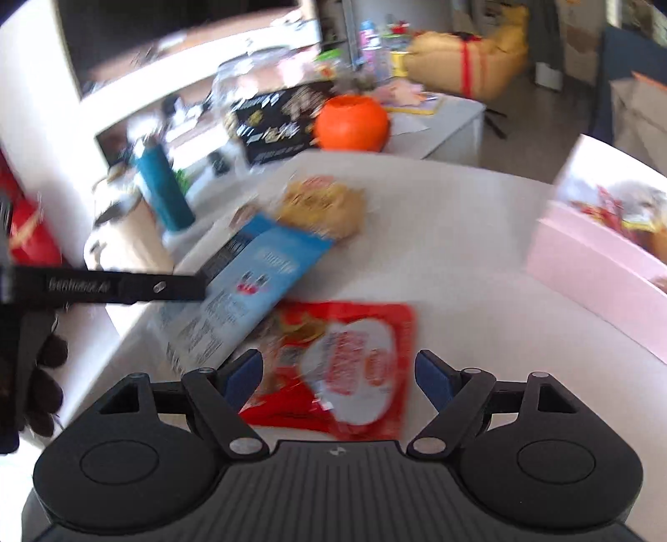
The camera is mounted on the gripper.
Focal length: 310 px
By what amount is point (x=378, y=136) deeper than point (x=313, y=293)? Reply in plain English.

Behind point (x=313, y=293), at a greater camera distance, sits point (x=378, y=136), by 0.316 metres.

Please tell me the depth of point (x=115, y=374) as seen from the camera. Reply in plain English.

In this image, the depth of point (x=115, y=374) is roughly 0.194 metres.

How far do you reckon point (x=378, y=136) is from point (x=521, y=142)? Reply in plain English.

A straight line from point (x=378, y=136) to point (x=521, y=142) would be 1.535 metres long.

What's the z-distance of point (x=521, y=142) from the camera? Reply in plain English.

The distance from the camera to point (x=521, y=142) is 1.518 metres.

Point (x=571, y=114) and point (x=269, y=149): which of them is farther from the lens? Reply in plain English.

Given point (x=571, y=114) and point (x=269, y=149), the farther one from the lens is point (x=571, y=114).

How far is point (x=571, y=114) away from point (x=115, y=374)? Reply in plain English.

The distance separating point (x=571, y=114) and point (x=115, y=374) is roughly 3.197 metres.

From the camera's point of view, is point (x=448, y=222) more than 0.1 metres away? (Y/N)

Y.

